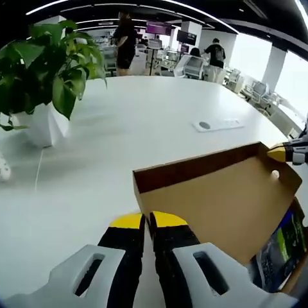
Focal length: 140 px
Judging by eye, point (184, 70) is 250.0 centimetres from the camera.
The z-distance from the camera to the cardboard lid seen at (221, 199) is 18.2 centimetres.
The direct distance between the cardboard lid seen at (221, 199) and the socket strip seen at (215, 123) works out to 34.7 centimetres.
